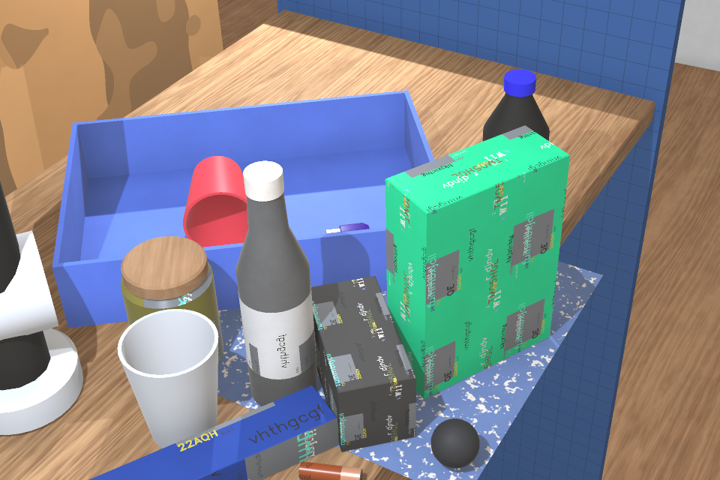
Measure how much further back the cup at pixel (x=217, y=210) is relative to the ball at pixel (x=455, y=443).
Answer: About 29.6 cm.
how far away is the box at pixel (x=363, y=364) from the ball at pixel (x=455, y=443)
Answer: About 9.7 cm.
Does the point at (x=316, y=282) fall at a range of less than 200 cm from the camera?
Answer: Yes.
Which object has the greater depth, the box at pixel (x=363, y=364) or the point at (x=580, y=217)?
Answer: The point at (x=580, y=217).
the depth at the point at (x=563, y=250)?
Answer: About 151.5 cm.
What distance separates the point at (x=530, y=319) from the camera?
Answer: About 93.8 cm.
